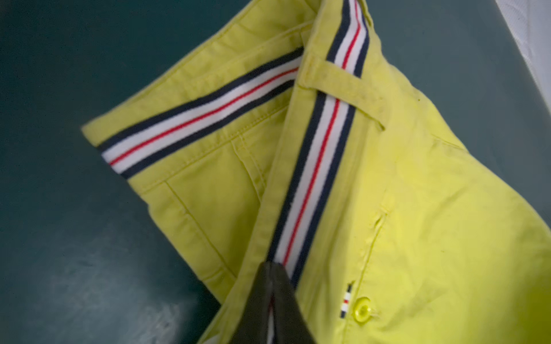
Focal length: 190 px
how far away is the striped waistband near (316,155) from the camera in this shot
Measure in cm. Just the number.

10.5

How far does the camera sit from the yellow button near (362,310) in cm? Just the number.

12.9

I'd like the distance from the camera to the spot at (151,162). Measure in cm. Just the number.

10.2

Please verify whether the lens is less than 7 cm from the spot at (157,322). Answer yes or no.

No

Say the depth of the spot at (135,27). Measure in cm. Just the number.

10.7

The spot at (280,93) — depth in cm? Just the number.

12.2

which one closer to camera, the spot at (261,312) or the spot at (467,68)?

spot at (261,312)

